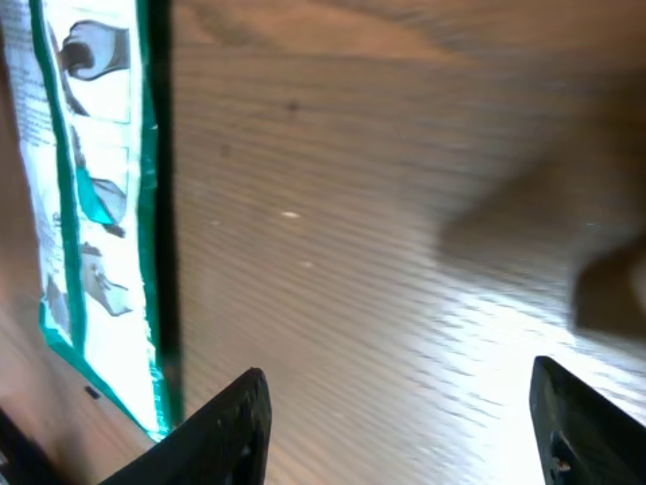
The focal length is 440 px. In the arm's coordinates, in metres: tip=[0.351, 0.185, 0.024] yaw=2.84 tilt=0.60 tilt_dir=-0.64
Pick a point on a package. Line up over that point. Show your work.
Package: pixel (74, 39)
Spot straight below the gripper: (457, 339)
Gap right in the image ~ -0.145 m
Gap up in the image ~ 0.090 m
Image right, in the arm's axes = (cos(yaw), sin(yaw)) = (cos(2.84), sin(2.84)) = (-0.955, 0.297)
Image up, in the arm's axes = (-sin(yaw), cos(yaw)) = (-0.297, -0.955)
Move = gap right * image right + gap up * image up = -0.145 * (-0.955, 0.297) + 0.090 * (-0.297, -0.955) = (0.112, -0.129) m
Goal = tip + move = (0.351, 0.185) + (0.112, -0.129) = (0.463, 0.056) m
Distance to move = sqrt(0.112**2 + (-0.129)**2) = 0.171 m
Lined up before moving (within 0.02 m)? 0.171 >= 0.02, so no
